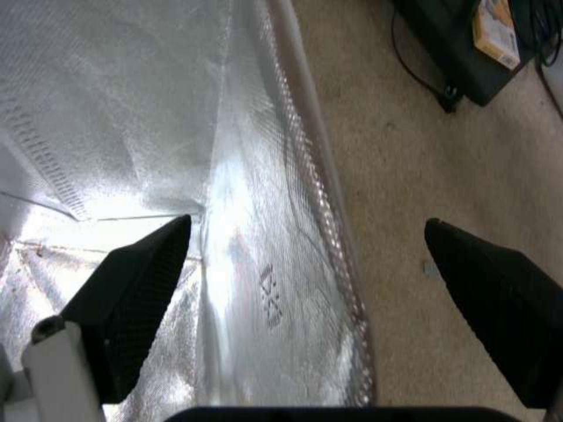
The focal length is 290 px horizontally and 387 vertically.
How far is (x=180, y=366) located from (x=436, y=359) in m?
0.337

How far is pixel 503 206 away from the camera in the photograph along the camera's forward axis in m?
0.542

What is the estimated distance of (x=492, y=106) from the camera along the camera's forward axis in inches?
25.25

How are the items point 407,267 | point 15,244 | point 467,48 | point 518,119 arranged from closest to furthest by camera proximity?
point 15,244, point 407,267, point 467,48, point 518,119

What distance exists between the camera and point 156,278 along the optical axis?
83 mm

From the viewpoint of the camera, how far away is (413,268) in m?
0.434

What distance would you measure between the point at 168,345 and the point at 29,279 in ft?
0.463

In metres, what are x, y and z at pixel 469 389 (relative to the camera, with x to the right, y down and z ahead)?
(0.262, 0.187, 0.394)

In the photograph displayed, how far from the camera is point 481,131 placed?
1.959 ft

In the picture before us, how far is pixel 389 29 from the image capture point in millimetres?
615

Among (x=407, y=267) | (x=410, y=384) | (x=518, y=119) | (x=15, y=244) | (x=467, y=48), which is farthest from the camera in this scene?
(x=518, y=119)

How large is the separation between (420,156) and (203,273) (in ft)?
1.360

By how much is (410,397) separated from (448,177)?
0.312 metres

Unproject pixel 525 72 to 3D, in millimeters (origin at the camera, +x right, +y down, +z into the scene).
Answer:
(634, -274, 732)

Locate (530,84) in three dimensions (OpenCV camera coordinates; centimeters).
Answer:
(64.0, -24.9, 72.3)

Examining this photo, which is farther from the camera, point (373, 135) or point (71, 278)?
point (373, 135)

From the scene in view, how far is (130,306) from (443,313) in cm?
46.1

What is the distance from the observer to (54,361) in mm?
54

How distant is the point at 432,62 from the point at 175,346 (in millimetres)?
652

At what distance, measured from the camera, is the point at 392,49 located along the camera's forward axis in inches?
23.42

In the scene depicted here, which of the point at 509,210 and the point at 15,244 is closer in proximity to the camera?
the point at 15,244

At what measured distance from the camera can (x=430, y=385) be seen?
0.377 meters

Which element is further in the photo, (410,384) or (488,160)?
(488,160)
